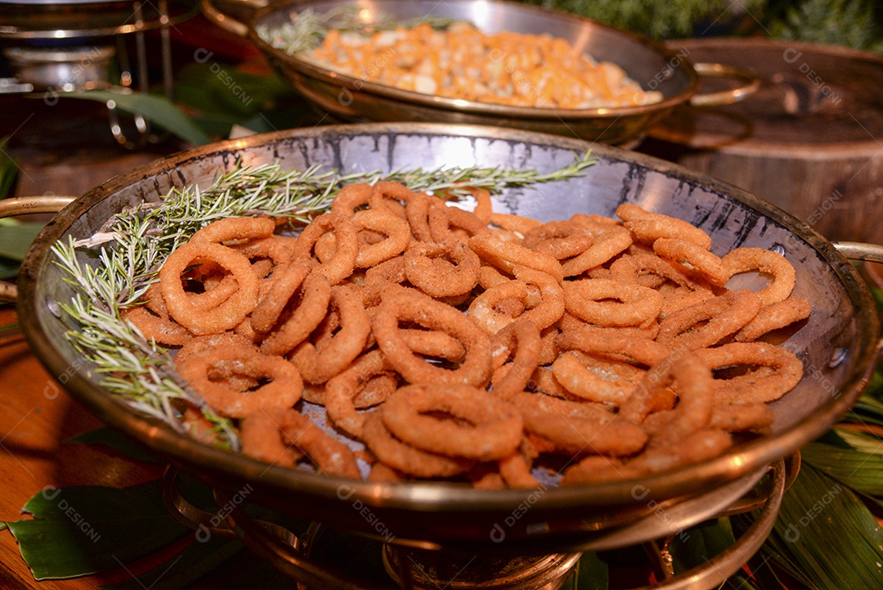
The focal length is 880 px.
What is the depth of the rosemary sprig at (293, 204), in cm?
51.9
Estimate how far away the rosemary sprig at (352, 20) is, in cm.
110.4
